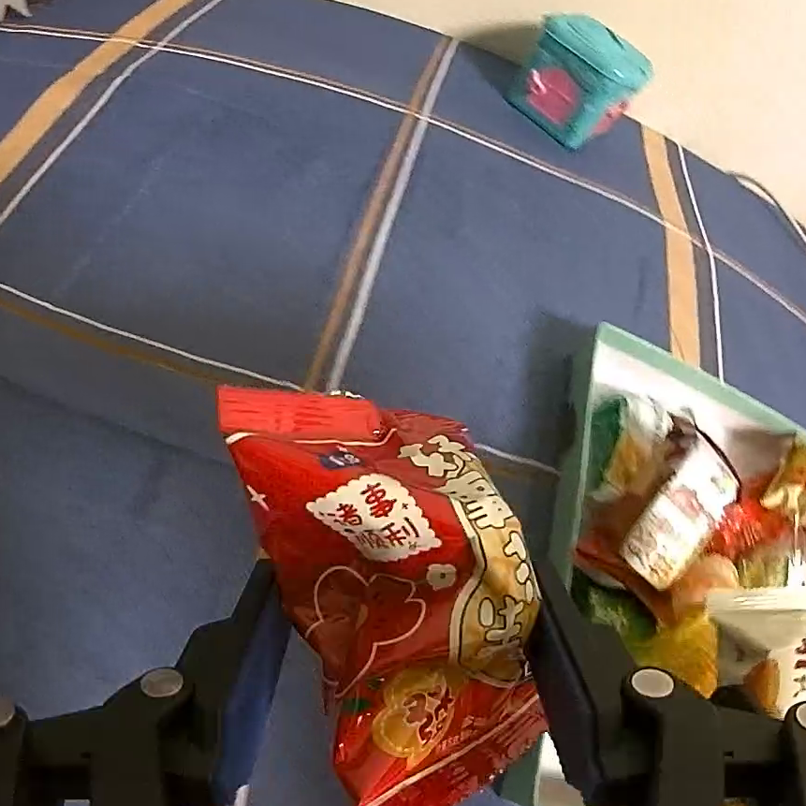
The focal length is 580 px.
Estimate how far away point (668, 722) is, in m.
0.064
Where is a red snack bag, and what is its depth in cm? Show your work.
Pixel: (394, 547)
Edge pixels: (292, 620), (524, 542)
Size in pixels = sqrt((524 - 292)^2 + (620 - 542)^2) = 245 px
Actual size: about 4.3 cm
Depth = focal length * actual size / size in pixels = 580 * 4.3 / 245 = 10.2 cm
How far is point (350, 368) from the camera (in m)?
0.261
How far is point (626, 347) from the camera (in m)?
0.288
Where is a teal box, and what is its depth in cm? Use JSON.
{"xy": [581, 74], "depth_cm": 33.8}
